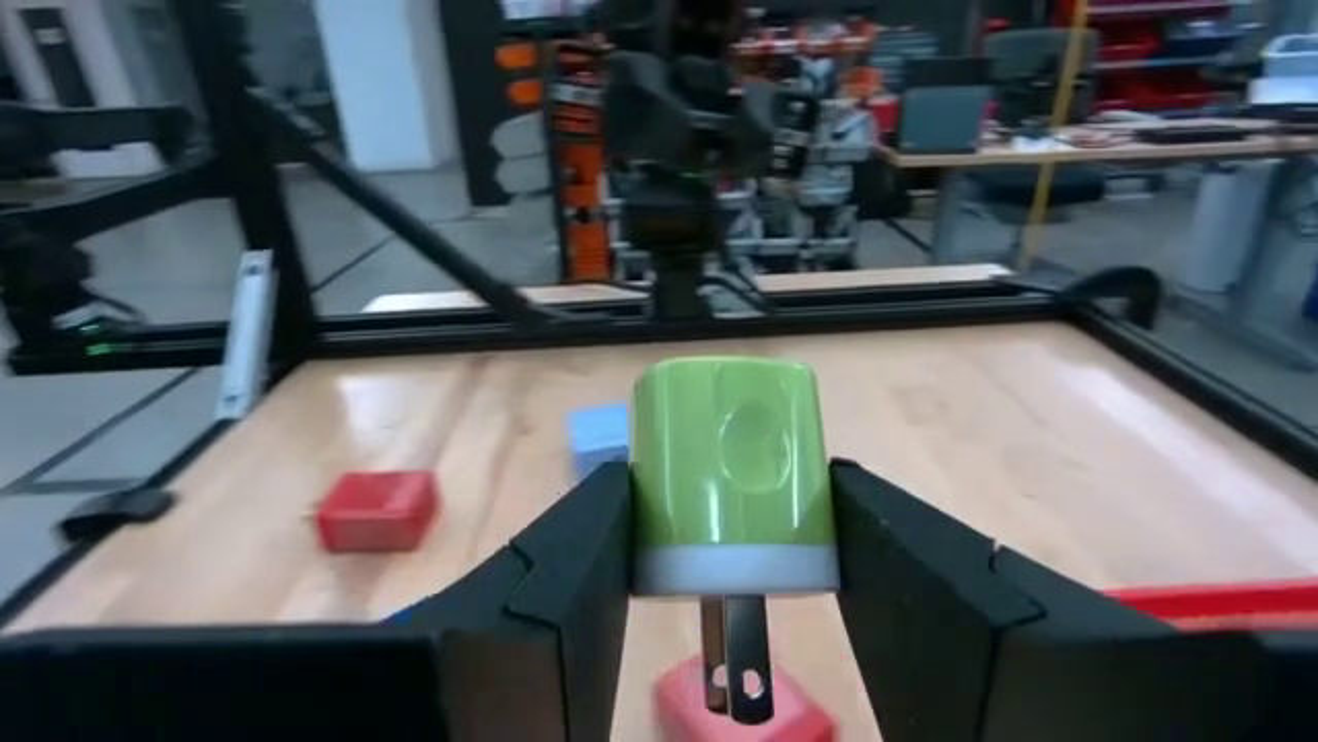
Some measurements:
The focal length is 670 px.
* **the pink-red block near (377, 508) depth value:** 371 mm
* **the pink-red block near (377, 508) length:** 65 mm
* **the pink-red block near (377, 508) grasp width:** 46 mm
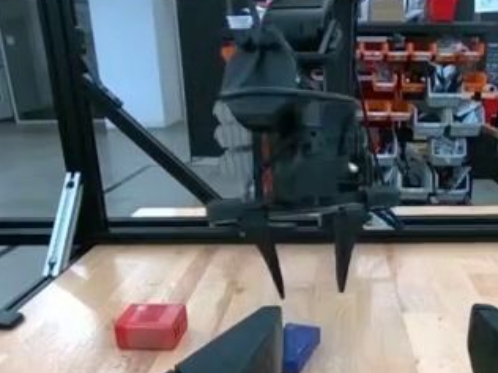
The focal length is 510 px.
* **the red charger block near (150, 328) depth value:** 477 mm
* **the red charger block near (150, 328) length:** 65 mm
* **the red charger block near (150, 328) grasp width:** 45 mm
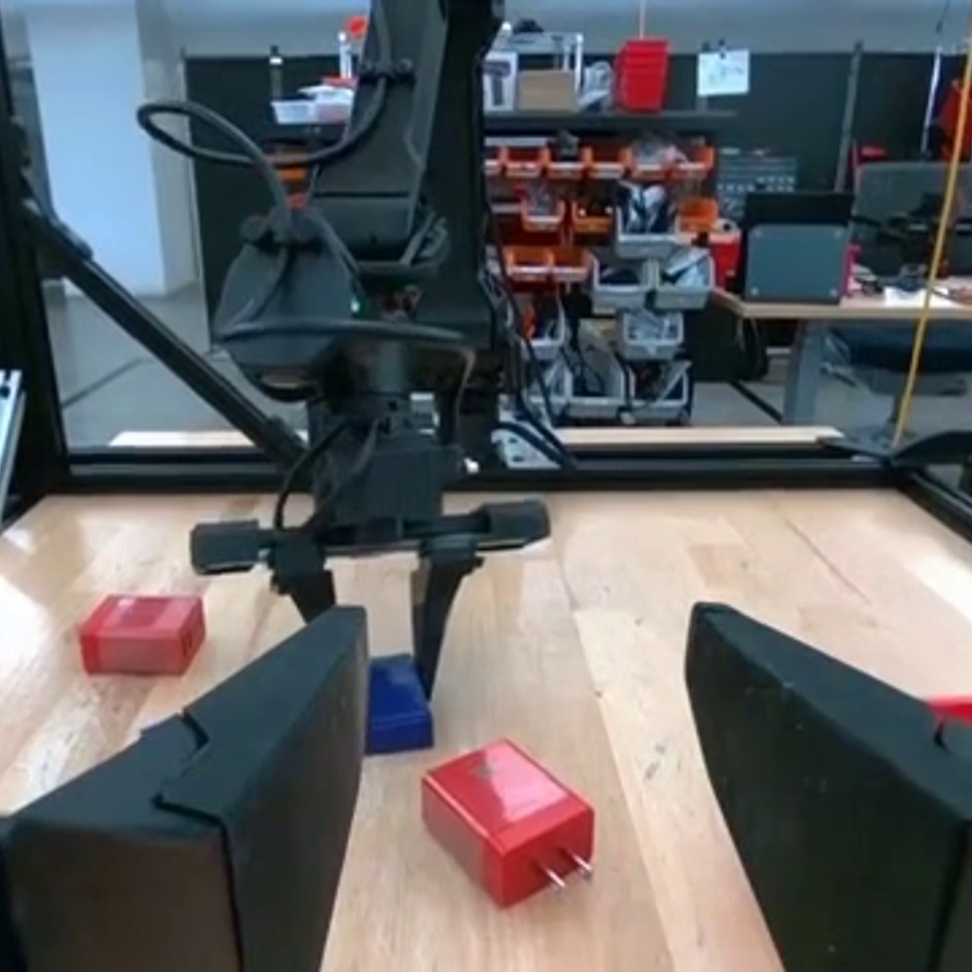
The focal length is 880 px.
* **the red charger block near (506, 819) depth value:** 333 mm
